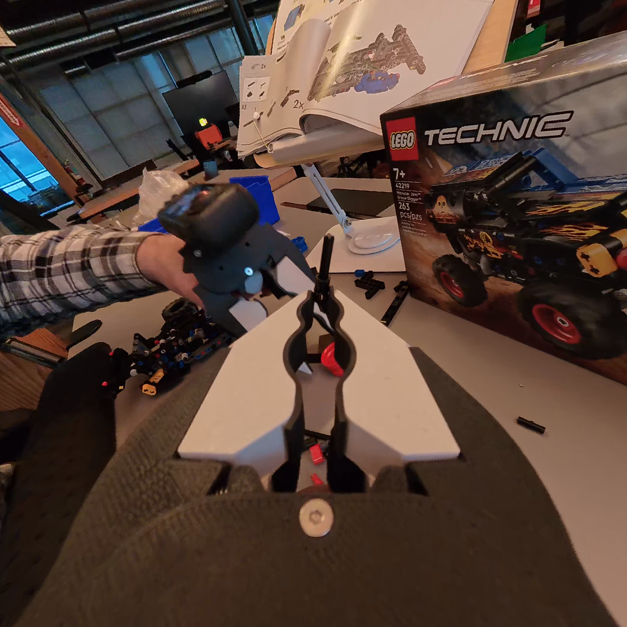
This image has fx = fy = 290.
The white stand located at 370,241 or the part-built chassis located at 174,344: which one is farther away from the camera? Answer: the white stand
Compare the depth of the open instruction booklet located at 348,71 and the surface at 473,135; which is closer to the camera? Answer: the surface at 473,135
Which is farther out, the surface at 147,183 or the surface at 330,551? Answer: the surface at 147,183
From this vantage point, how far off is the surface at 555,205, in mm? Don't use digits. Answer: one hundred sixty-nine millimetres
Give an estimate of the distance between the open instruction booklet located at 348,71 and the part-built chassis located at 174,344. In mm, please. Don't use digits. Answer: three hundred sixty millimetres
Is it the surface at 378,454 or the surface at 269,89 that's closer to the camera? Answer: the surface at 378,454
how far the white stand located at 370,241 from the surface at 473,135
In mm, please. Don't use digits. Answer: two hundred seventy-six millimetres
